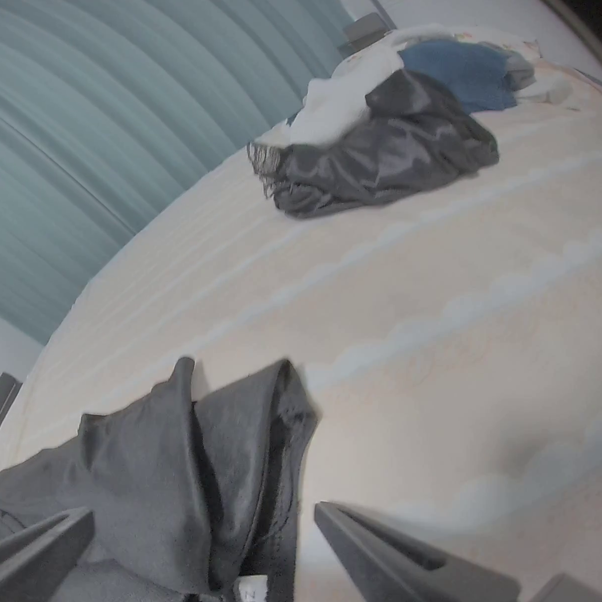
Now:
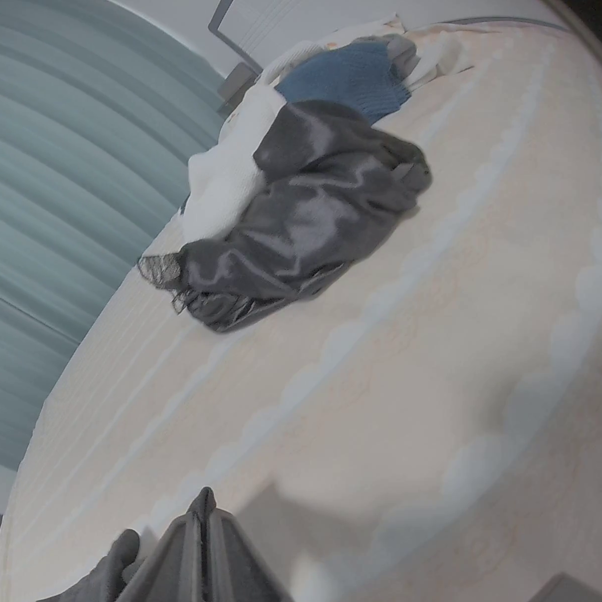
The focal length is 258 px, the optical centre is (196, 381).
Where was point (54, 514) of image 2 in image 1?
[95, 356]
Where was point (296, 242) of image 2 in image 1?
[381, 164]
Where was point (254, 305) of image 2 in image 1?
[334, 202]
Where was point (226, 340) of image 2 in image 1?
[303, 223]
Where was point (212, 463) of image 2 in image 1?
[275, 295]
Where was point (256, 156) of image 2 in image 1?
[367, 96]
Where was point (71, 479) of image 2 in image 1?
[120, 327]
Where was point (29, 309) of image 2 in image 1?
[93, 190]
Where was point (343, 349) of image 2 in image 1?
[394, 237]
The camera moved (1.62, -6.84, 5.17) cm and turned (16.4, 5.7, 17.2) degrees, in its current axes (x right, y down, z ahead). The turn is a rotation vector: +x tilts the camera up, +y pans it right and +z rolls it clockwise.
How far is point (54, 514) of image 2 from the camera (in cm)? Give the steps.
In image 1: (95, 356)
Lens distortion: too large to triangulate
Depth ≈ 32.5 cm
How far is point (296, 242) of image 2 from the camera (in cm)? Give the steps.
In image 1: (381, 164)
Lens distortion: too large to triangulate
Depth ≈ 13.6 cm
